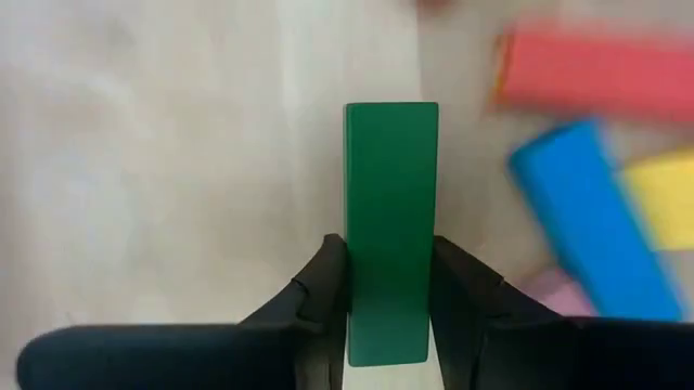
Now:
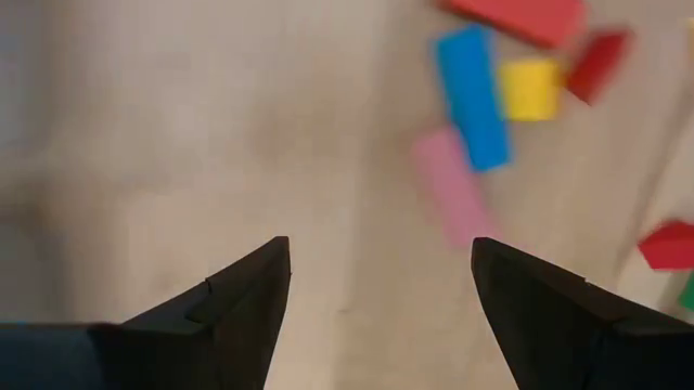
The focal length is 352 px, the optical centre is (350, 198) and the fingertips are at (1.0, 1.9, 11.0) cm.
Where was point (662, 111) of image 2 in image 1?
out of view
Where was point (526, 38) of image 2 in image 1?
[656, 122]
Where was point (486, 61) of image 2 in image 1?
[604, 165]
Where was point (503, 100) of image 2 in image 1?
[645, 221]
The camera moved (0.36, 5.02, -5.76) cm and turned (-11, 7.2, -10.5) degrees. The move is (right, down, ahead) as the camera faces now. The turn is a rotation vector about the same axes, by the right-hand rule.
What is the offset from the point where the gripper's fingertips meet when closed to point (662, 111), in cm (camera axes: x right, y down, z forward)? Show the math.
In image 1: out of view, so can't triangulate
Estimated depth: about 21.2 cm
Right of the camera: about 19.0 cm
Down from the camera: about -5.3 cm
From the fingertips = (right, down, depth) - fingertips = (19.0, -5.3, 21.2) - (1.0, 1.9, 11.0) = (18.0, -7.2, 10.2) cm
Between the fingers? no
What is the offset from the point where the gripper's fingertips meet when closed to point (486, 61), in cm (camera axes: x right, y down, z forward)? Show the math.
In image 1: (604, 165)
Lens distortion: small
Without the rotation = (604, 165) rotated by (11, -7.2, 10.5) degrees = (555, 142)
Shift in y = 142 - 61 = 81 px
Pixels from centre = 142 - 198 = -56 px
Depth = (focal length * move down - pixels from centre * move ahead) / shift = (352 * 5.02 - (-56) * (-5.76)) / 81 = (1767.04 - 322.56) / 81 = 1444.48 / 81 = 17.8 cm
Right of the camera = (x - centre x) * depth / focal length = (486 - 350) * 17.8 / 352 = 6.9 cm
Down from the camera = (y - centre y) * depth / focal length = (61 - 198) * 17.8 / 352 = -6.9 cm
From the fingertips = (right, down, depth) - fingertips = (6.9, -6.9, 17.8) - (1.0, 1.9, 11.0) = (5.9, -8.8, 6.8) cm
Between the fingers? no
